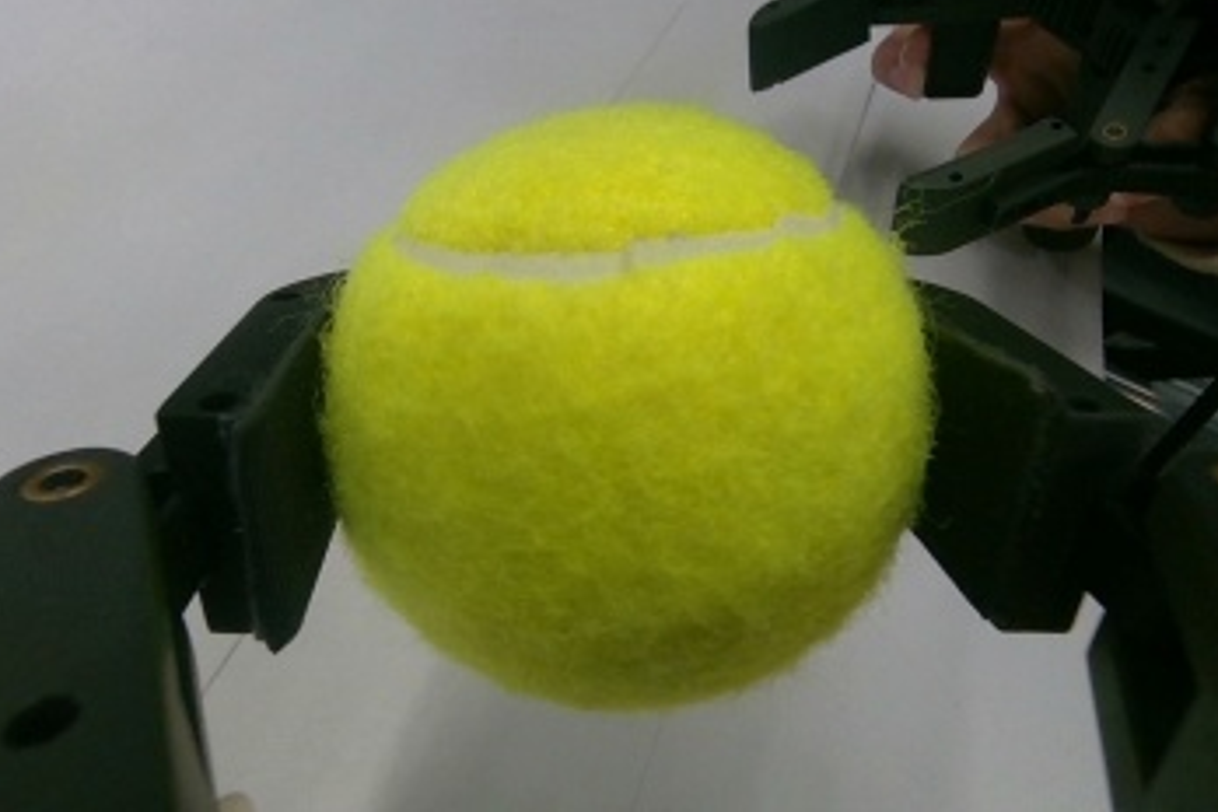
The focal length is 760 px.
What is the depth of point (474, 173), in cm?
7.7
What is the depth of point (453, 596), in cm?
7.7
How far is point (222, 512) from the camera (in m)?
0.08
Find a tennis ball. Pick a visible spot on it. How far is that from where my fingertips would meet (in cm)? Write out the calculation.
Where the fingertips would meet: pixel (592, 359), depth ≈ 10.8 cm
Tennis ball: pixel (628, 400), depth ≈ 6.7 cm
Forward = object depth - fingertip depth = 6.7 - 10.8 = -4.1 cm
Right of the fingertips ≈ 0.1 cm
Down from the fingertips ≈ 0.5 cm
Total distance = √(forward² + right² + down²) = √((-4.1)² + 0.1² + 0.5²) = 4.1 cm
